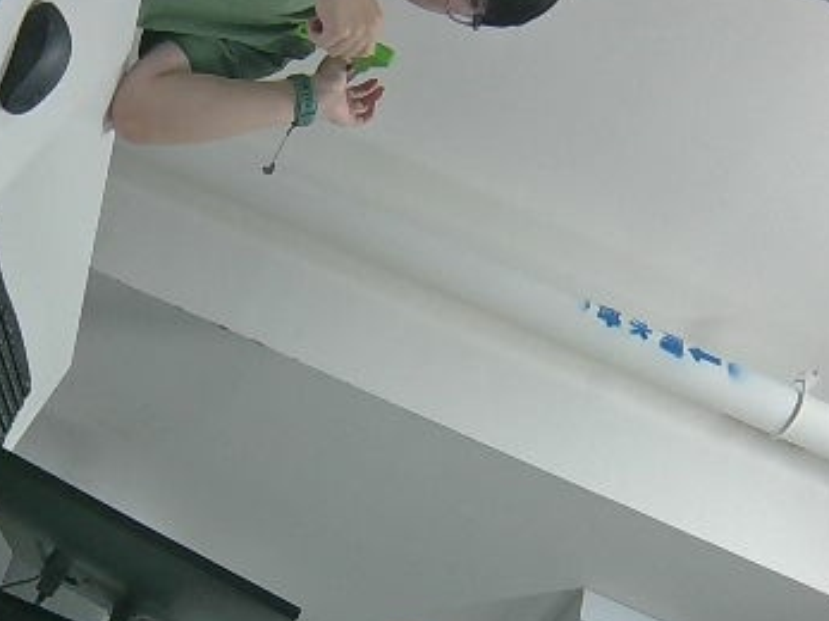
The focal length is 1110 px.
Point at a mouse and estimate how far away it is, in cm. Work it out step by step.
Position in the image: (44, 44)
Edges: (18, 112), (57, 7)
Size in the image = √((57 - 18)² + (112 - 7)²) = 112 px
True size ≈ 10.3 cm
Depth = focal length × true size / size in the image = 1110 × 10.3 / 112 = 102.1 cm
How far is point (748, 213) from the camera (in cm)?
257.3
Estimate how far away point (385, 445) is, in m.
2.46
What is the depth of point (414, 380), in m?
2.43
